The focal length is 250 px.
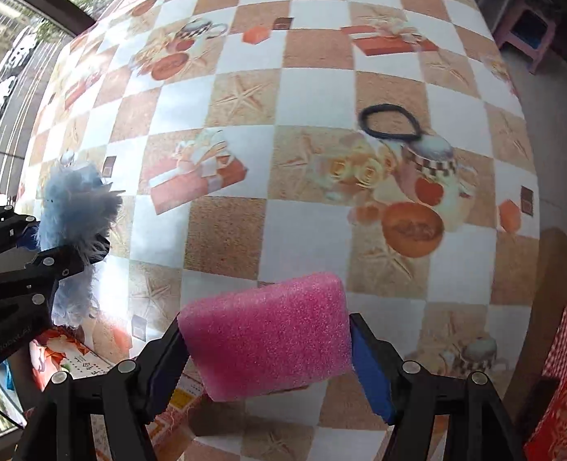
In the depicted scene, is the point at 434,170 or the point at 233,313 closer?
the point at 233,313

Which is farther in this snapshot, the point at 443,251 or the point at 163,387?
the point at 443,251

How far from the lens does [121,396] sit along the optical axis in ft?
0.162

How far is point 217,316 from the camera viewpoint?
9.2 centimetres

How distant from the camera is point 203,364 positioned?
0.296 feet

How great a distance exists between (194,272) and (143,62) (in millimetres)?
277

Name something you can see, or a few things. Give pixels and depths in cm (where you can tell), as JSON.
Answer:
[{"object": "black hair tie", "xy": [389, 123]}, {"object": "pink stool", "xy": [529, 32]}, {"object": "pink foam sponge", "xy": [271, 339], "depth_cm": 9.3}, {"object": "blue plush", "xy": [74, 212], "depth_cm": 8.9}]

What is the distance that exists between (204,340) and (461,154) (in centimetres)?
22.9

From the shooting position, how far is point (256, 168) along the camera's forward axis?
19.7 cm

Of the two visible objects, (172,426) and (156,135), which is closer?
(172,426)

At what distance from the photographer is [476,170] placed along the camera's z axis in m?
0.166

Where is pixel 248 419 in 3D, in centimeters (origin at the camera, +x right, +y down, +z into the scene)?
(-3.0, 17.1, 18.1)

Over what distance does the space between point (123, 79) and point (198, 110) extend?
0.157 metres

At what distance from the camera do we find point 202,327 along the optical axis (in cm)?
9.1

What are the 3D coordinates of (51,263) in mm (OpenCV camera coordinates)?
(-110, 13, 82)

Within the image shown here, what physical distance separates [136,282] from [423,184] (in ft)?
0.874

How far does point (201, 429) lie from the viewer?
18.6 cm

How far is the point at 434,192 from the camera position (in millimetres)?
173
